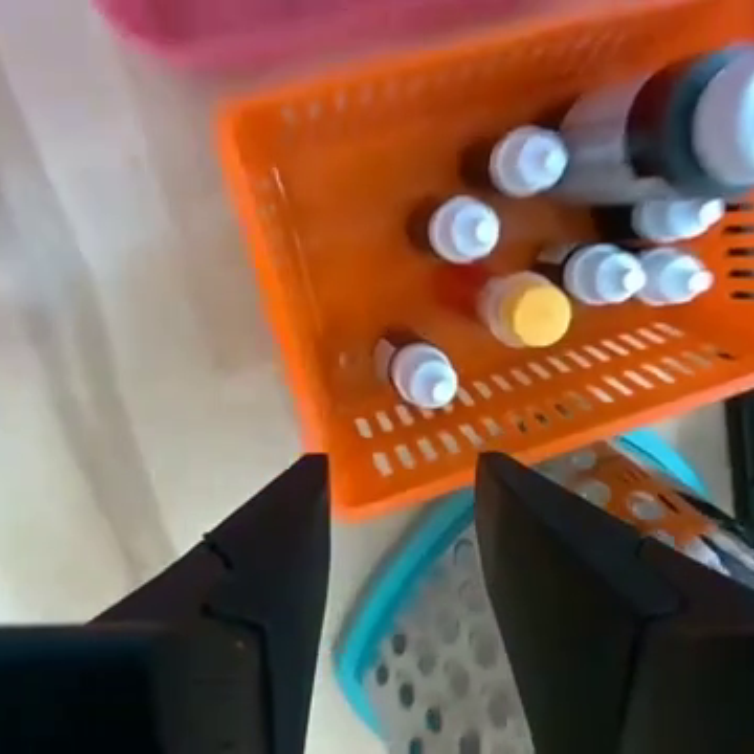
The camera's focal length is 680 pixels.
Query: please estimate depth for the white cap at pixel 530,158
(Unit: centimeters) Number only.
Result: 18.6
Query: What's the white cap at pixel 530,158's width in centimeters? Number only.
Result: 2.1
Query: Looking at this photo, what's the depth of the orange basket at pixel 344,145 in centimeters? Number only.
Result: 21.6
